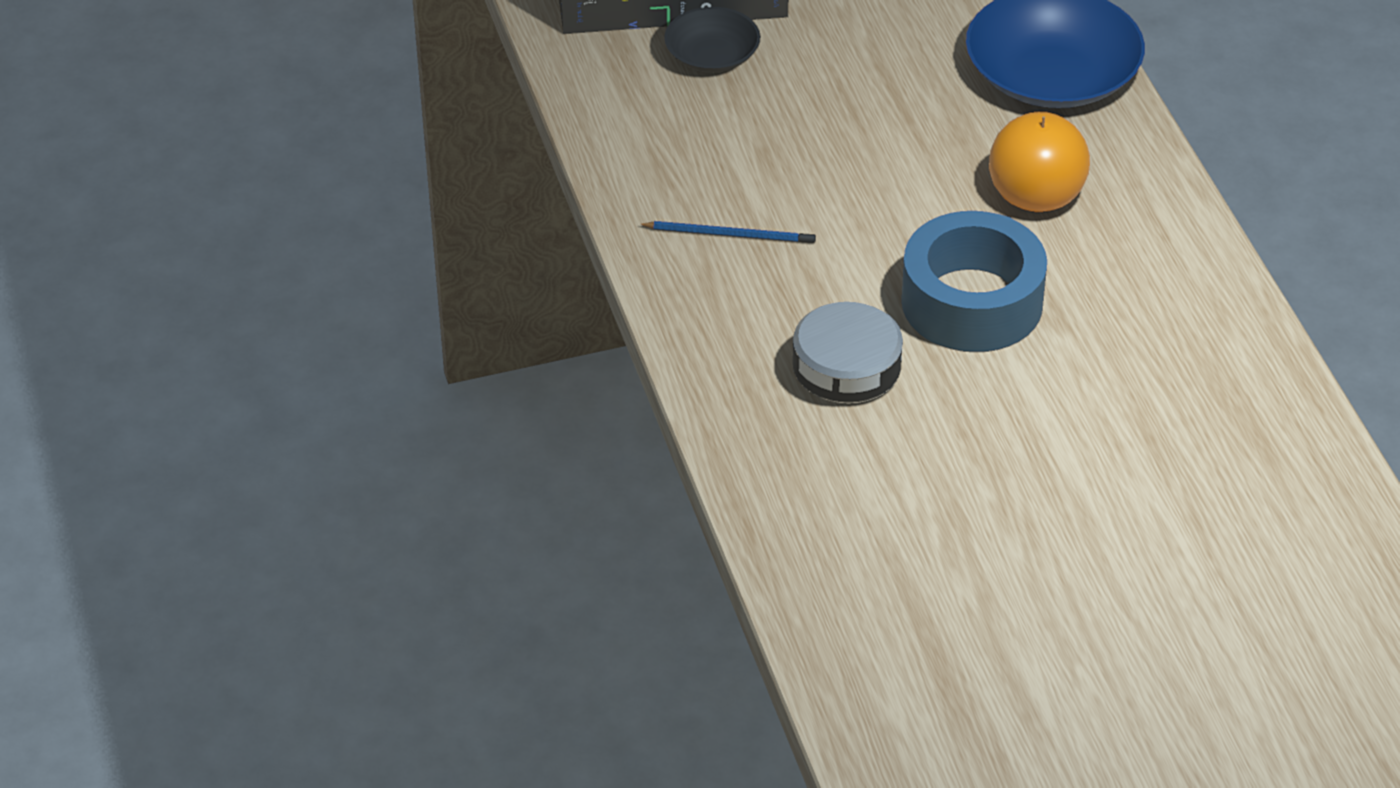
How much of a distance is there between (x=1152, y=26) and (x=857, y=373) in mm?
1708

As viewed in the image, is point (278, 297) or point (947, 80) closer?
point (947, 80)

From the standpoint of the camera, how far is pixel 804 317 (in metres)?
2.532

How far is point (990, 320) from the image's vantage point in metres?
2.526

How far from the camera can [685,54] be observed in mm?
2800

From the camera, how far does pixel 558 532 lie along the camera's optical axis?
348.1cm

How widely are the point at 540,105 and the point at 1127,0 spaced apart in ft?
5.026

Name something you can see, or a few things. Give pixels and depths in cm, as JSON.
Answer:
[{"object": "pencil", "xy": [731, 231], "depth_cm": 264.0}]

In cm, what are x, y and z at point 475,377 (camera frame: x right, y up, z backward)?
(-25.2, 1.9, -364.3)

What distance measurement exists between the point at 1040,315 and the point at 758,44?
387mm

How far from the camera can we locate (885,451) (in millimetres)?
2476

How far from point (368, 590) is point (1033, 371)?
110.1cm

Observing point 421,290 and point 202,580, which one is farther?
point 421,290

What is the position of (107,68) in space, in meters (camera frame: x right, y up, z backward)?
(-0.734, 0.403, -4.025)

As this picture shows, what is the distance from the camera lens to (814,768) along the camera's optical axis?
2264 mm

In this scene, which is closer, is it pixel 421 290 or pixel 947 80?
pixel 947 80

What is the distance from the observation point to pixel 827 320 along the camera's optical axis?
99.46 inches

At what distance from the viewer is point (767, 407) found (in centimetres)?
250.9
